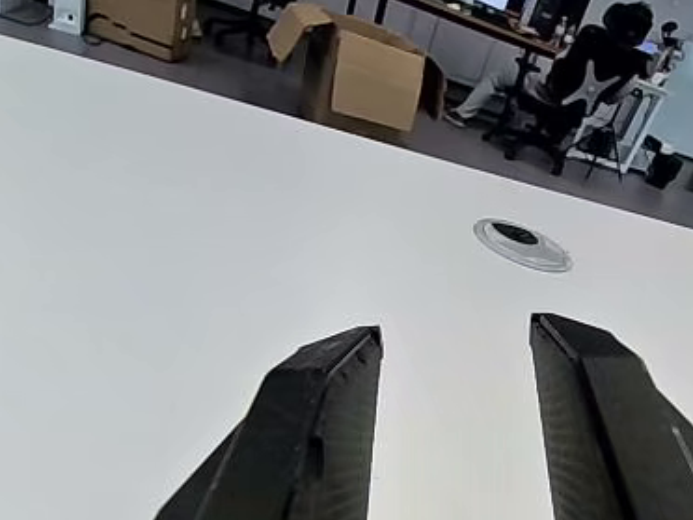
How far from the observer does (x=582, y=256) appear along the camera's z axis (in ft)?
1.30

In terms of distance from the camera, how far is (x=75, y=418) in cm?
17.0

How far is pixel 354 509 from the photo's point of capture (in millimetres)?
75

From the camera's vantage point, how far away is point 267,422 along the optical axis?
0.214 feet

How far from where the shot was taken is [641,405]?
0.06 m

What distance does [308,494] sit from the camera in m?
0.06

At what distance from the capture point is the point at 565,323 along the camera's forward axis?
8.4cm

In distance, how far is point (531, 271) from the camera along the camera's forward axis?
1.157ft

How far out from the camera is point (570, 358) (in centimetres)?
7.2
